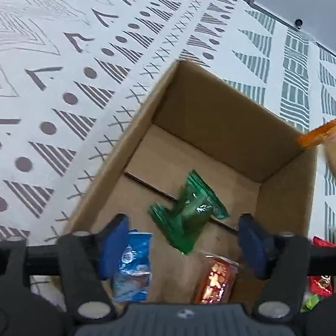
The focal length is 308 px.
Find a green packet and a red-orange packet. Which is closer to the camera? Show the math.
Green packet: pixel (188, 212), depth ≈ 26.1 cm
Red-orange packet: pixel (217, 278), depth ≈ 23.6 cm
Comparison: 23.6 < 26.1
Closer to the camera: red-orange packet
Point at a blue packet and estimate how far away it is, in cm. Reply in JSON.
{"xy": [132, 266], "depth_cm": 20.9}
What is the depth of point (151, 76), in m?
0.37
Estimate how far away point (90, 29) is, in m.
0.38
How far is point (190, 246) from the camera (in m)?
0.26
